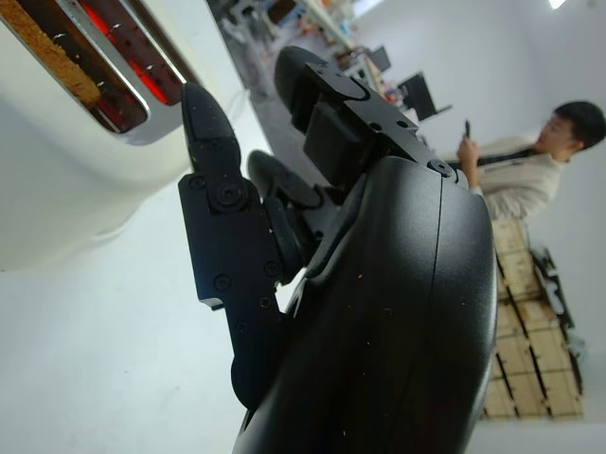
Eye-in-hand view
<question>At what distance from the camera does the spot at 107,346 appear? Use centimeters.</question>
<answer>23 cm</answer>
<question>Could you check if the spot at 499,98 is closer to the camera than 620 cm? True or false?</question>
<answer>True</answer>
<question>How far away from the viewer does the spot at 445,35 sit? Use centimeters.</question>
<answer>300 cm</answer>
